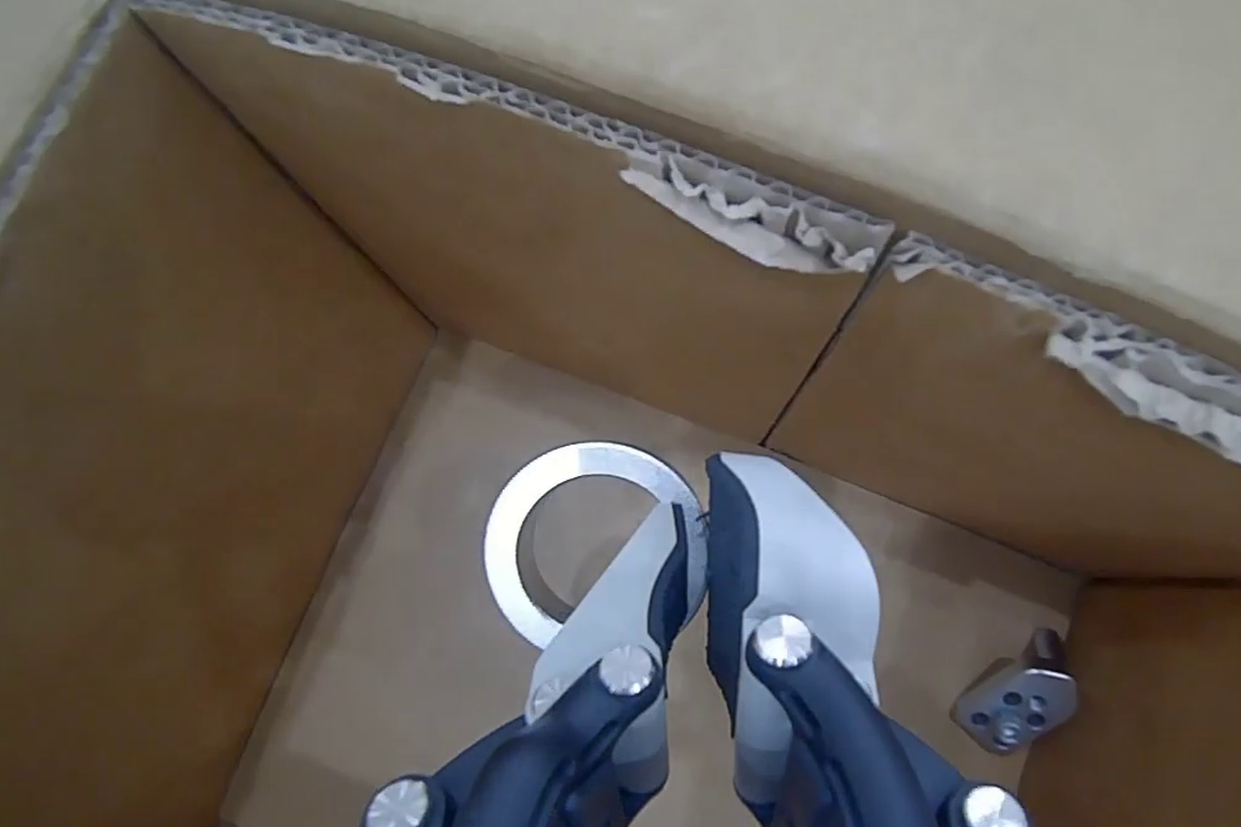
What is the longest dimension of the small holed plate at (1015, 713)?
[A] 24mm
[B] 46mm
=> [B] 46mm
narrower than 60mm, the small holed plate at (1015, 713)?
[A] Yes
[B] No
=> [A] Yes
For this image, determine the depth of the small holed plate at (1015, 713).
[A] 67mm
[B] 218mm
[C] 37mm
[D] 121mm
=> [B] 218mm
